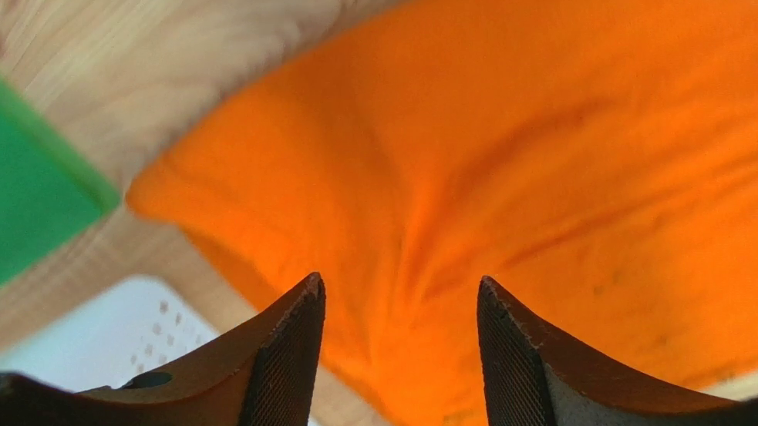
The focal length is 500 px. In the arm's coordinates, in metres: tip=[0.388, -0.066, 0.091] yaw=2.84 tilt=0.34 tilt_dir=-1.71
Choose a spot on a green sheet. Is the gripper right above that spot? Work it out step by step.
Green sheet: pixel (2, 190)
Going straight down, the gripper lands at: (412, 172)
Offset right in the picture ≈ -0.192 m
Offset up in the picture ≈ -0.015 m
Picture right, in the arm's axes = (cos(yaw), sin(yaw)) = (cos(2.84), sin(2.84)) = (-0.955, 0.297)
Picture up, in the arm's axes = (-sin(yaw), cos(yaw)) = (-0.297, -0.955)
Move = offset right * picture right + offset up * picture up = -0.192 * (-0.955, 0.297) + (-0.015) * (-0.297, -0.955) = (0.188, -0.043) m
Target = tip + move = (0.388, -0.066) + (0.188, -0.043) = (0.576, -0.109) m
Length of the move = sqrt(0.188^2 + (-0.043)^2) = 0.193 m
Lined up (within 0.02 m)? 0.193 >= 0.02, so no
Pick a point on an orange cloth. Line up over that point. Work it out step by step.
Orange cloth: pixel (591, 131)
Going straight down, the gripper lands at: (412, 172)
Offset right in the picture ≈ 0.074 m
Offset up in the picture ≈ 0.020 m
Picture right, in the arm's axes = (cos(yaw), sin(yaw)) = (cos(2.84), sin(2.84)) = (-0.955, 0.297)
Picture up, in the arm's axes = (-sin(yaw), cos(yaw)) = (-0.297, -0.955)
Move = offset right * picture right + offset up * picture up = 0.074 * (-0.955, 0.297) + 0.020 * (-0.297, -0.955) = (-0.077, 0.003) m
Target = tip + move = (0.388, -0.066) + (-0.077, 0.003) = (0.311, -0.063) m
Length of the move = sqrt((-0.077)^2 + 0.003^2) = 0.077 m
Lined up before moving (within 0.02 m)? 0.077 >= 0.02, so no
